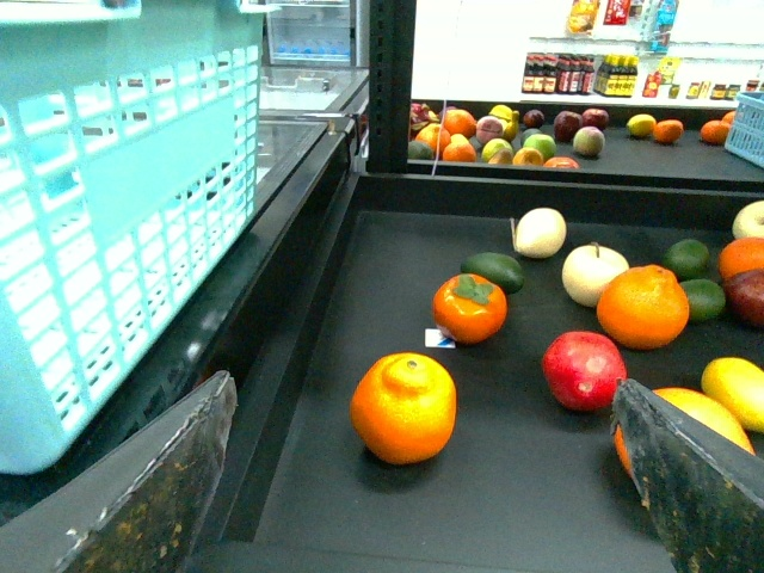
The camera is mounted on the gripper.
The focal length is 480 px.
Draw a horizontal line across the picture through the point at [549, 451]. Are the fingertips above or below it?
The fingertips appear above the point at [549, 451] in the picture.
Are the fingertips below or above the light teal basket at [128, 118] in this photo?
The fingertips appear below the light teal basket at [128, 118] in the photo.
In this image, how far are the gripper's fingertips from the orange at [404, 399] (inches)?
Around 12.7 inches to the orange at [404, 399].
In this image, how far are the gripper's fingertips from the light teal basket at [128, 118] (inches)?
Around 9.3 inches to the light teal basket at [128, 118].
